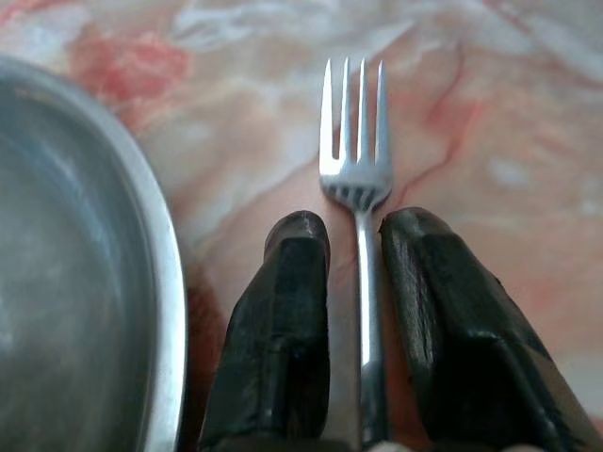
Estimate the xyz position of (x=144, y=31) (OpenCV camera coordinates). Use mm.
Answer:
(-70, -86, 167)

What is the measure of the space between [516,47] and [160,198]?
17.0cm

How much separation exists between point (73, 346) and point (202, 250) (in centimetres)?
4.0

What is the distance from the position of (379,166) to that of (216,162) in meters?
0.05

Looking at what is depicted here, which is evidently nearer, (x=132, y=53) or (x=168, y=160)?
(x=168, y=160)

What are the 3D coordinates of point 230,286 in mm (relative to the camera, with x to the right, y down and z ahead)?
(-20, 17, 103)

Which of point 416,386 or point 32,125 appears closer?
point 416,386

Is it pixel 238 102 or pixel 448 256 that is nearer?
pixel 448 256

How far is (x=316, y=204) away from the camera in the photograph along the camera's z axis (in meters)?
0.12

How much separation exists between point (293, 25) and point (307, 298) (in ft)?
0.49

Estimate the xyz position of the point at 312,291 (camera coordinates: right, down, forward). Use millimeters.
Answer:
(2, 11, 66)

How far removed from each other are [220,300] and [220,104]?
0.08 m

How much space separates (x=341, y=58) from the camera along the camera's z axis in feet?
0.53

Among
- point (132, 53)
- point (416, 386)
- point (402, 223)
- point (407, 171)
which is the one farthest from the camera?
point (132, 53)

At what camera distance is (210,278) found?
105mm

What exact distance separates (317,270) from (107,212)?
0.06 m

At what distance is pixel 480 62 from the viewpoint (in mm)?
162

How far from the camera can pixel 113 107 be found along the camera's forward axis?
0.14m

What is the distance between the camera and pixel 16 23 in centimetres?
16.6

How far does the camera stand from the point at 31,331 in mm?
98

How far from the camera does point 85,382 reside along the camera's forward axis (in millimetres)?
91

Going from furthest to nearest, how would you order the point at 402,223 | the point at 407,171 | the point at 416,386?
the point at 407,171 → the point at 402,223 → the point at 416,386

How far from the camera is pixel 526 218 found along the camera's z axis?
118 mm
